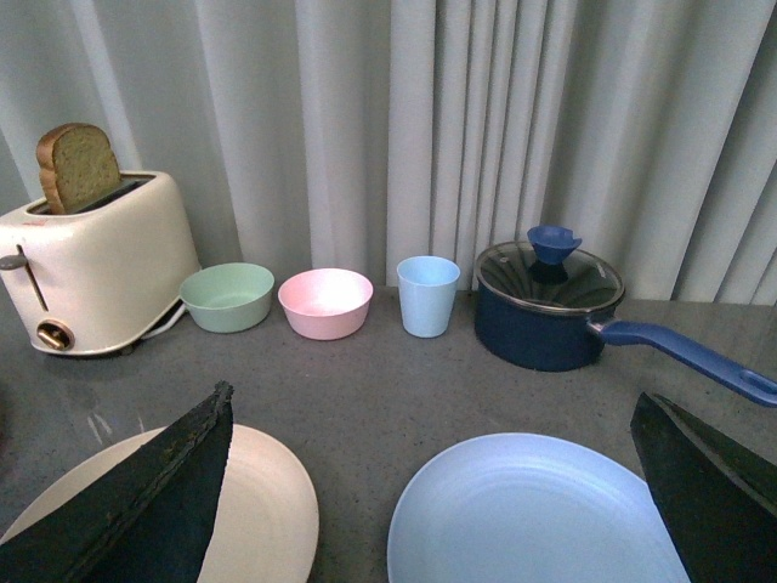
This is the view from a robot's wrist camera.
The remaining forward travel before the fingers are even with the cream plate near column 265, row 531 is 15cm.
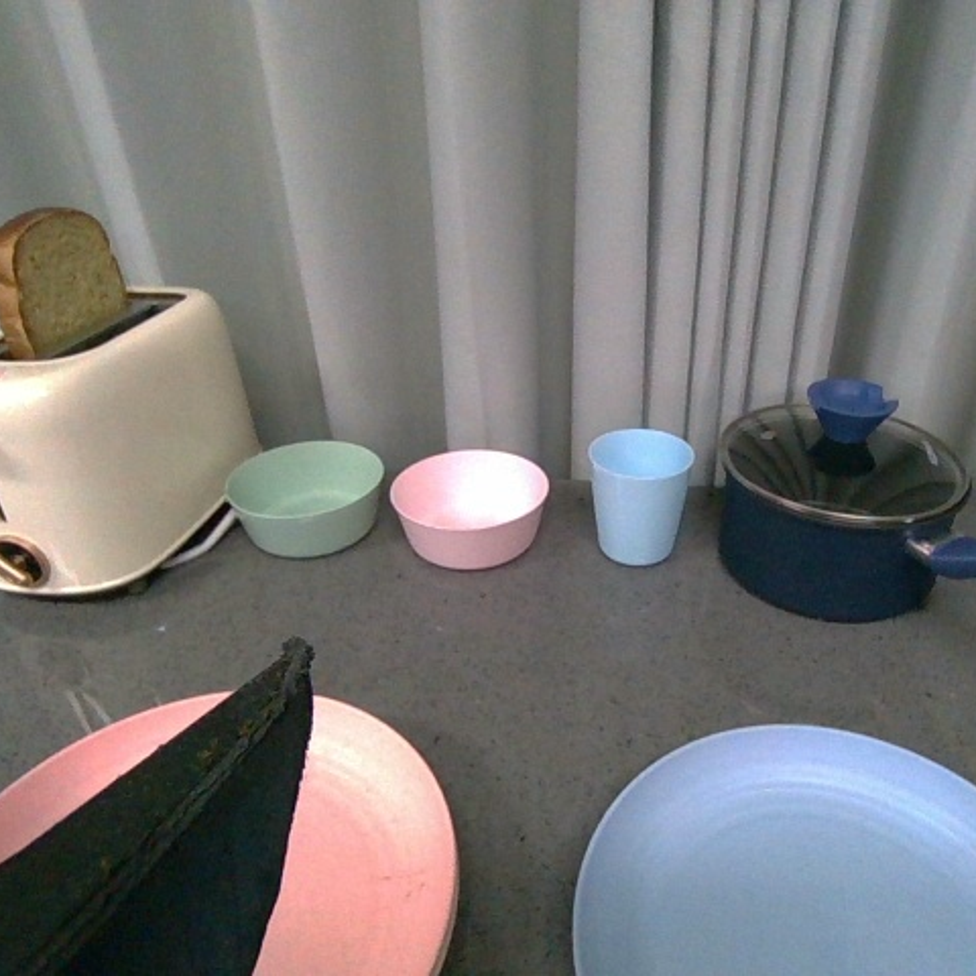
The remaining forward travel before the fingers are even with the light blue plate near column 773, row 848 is 18cm.
